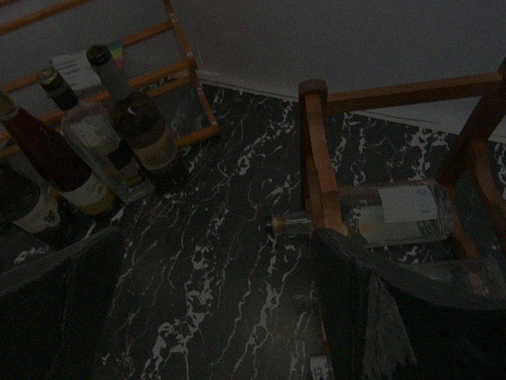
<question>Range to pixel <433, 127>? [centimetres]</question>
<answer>Approx. 64.0 centimeters</answer>
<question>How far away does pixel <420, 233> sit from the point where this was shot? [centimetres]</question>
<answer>Approx. 48.2 centimeters</answer>
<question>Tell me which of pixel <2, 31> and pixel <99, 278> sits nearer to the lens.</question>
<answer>Pixel <99, 278></answer>
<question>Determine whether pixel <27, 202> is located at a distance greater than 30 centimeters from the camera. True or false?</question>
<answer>True</answer>
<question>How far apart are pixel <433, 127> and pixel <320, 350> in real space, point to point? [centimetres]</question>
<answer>Approx. 44.3 centimeters</answer>
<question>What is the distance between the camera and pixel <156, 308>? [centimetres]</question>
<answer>Approx. 53.1 centimeters</answer>
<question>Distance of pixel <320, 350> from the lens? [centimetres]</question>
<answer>Approx. 47.4 centimeters</answer>
